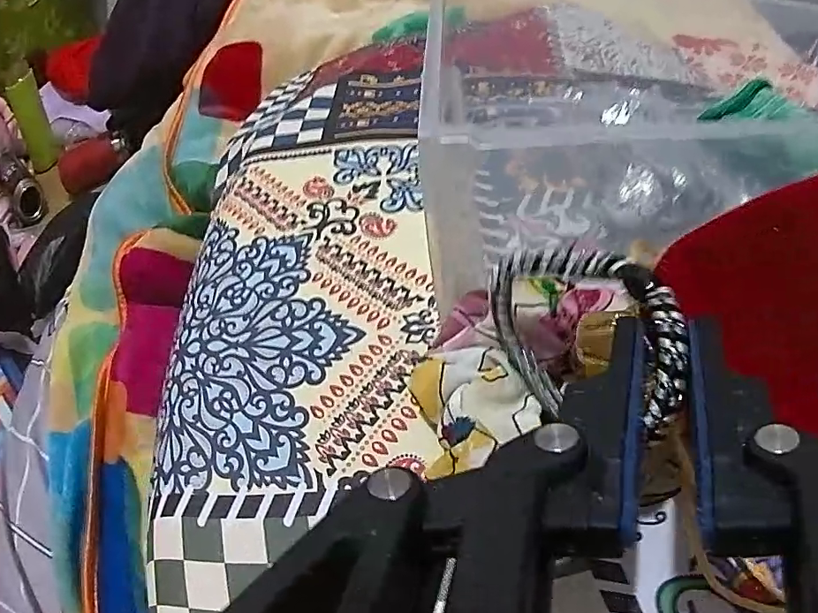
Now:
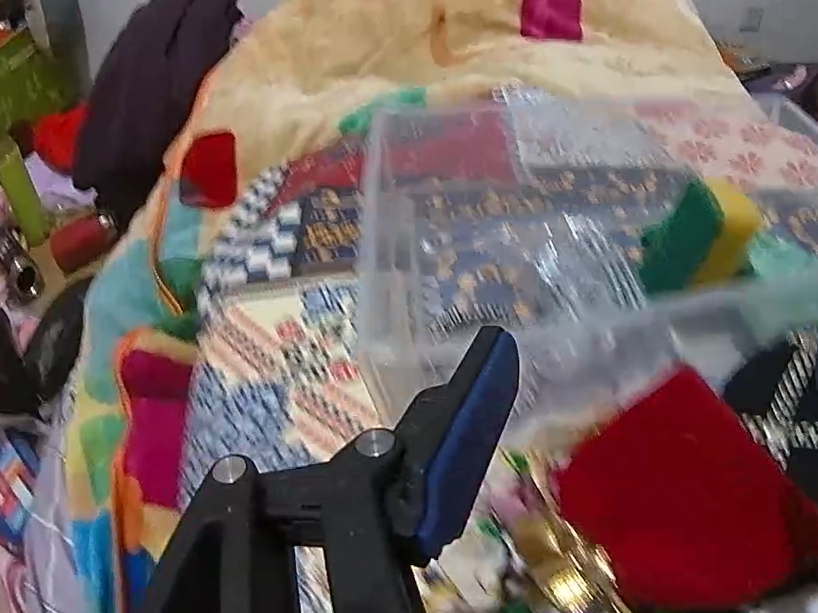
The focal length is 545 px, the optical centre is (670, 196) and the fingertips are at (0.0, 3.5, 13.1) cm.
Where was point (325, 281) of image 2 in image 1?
[361, 144]
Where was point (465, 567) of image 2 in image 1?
[502, 414]
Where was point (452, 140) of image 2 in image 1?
[497, 38]
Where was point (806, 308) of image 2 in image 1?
out of view
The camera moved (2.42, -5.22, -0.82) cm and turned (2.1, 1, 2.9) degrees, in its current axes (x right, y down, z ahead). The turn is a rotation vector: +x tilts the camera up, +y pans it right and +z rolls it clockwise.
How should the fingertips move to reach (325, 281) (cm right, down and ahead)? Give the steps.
Match in image 1: (361, 144)
Lens distortion: too large to triangulate
Depth ≈ 23.7 cm
Right of the camera ≈ -17.8 cm
Down from the camera ≈ 4.4 cm
Offset = (right, down, depth) - fingertips = (-17.8, 4.4, 23.7) - (0.0, 3.5, 13.1) = (-17.8, 0.9, 10.6) cm
Between the fingers? no
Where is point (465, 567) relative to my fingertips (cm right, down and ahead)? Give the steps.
Match in image 1: (502, 414)
Lens distortion: too large to triangulate
Depth ≈ 13.4 cm
Right of the camera ≈ -6.5 cm
Down from the camera ≈ 11.8 cm
Offset = (right, down, depth) - fingertips = (-6.5, 11.8, 13.4) - (0.0, 3.5, 13.1) = (-6.5, 8.3, 0.3) cm
Between the fingers? no
